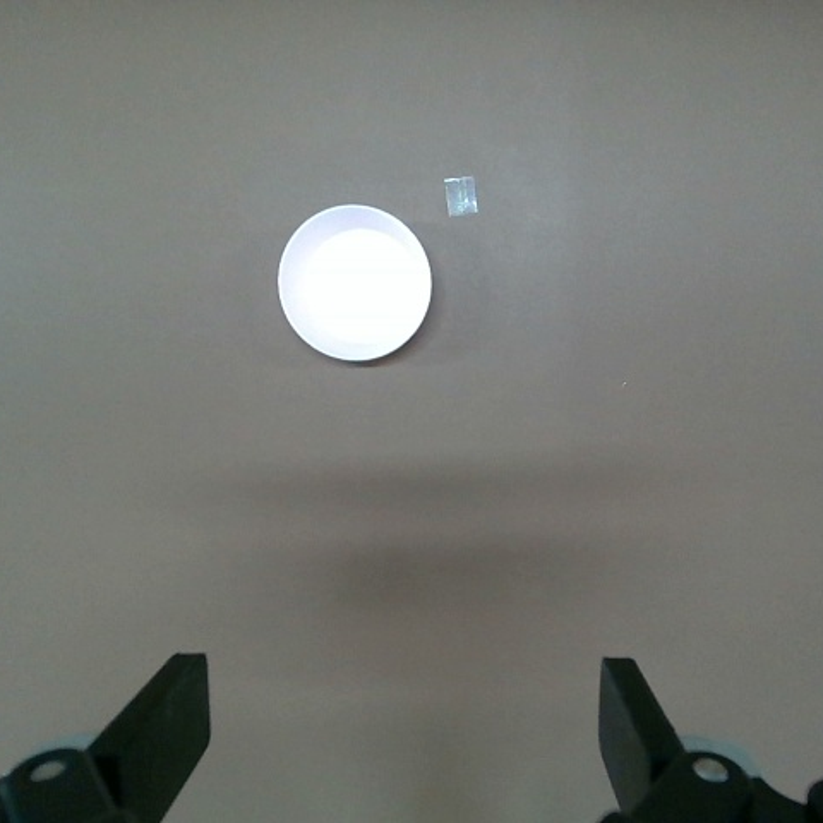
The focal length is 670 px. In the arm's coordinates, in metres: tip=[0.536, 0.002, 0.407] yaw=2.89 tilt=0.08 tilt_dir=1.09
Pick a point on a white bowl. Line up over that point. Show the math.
White bowl: at (354, 282)
Going straight down, the gripper lands at: (446, 409)
Error right in the picture ~ -0.074 m
Error up in the picture ~ 0.110 m
Picture right, in the arm's axes = (cos(yaw), sin(yaw)) = (cos(2.89), sin(2.89)) = (-0.969, 0.249)
Picture up, in the arm's axes = (-sin(yaw), cos(yaw)) = (-0.249, -0.969)
Move = error right * picture right + error up * picture up = -0.074 * (-0.969, 0.249) + 0.110 * (-0.249, -0.969) = (0.044, -0.125) m
Target = tip + move = (0.536, 0.002) + (0.044, -0.125) = (0.580, -0.123) m
Distance to move = sqrt(0.044**2 + (-0.125)**2) = 0.133 m
Lined up to begin with (within 0.02 m)? 0.133 >= 0.02, so no
